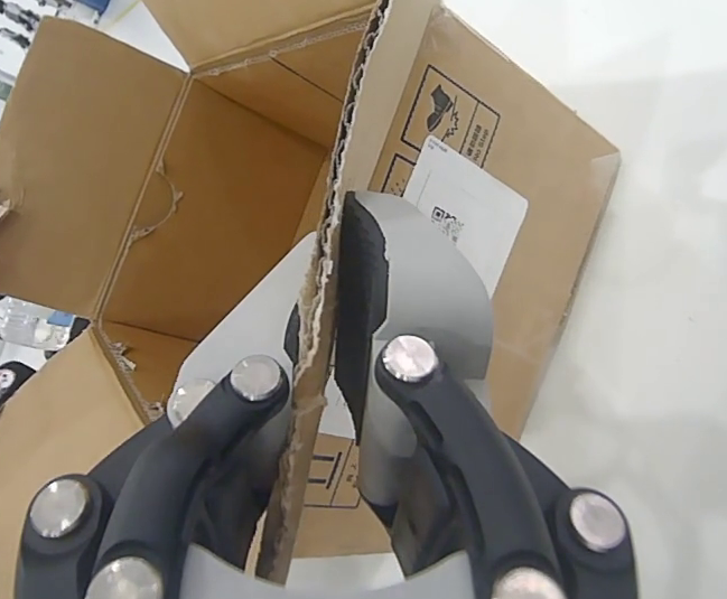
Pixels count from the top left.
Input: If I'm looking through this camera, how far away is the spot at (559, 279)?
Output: 27.9 cm.
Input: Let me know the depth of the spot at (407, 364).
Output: 8.6 cm.
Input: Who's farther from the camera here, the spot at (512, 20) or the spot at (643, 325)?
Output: The spot at (512, 20).
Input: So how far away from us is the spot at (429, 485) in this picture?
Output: 8.3 cm.
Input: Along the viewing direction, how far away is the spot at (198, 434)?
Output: 8.0 cm.
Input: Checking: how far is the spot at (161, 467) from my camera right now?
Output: 7.4 cm.
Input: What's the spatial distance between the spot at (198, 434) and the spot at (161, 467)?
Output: 0.7 cm.
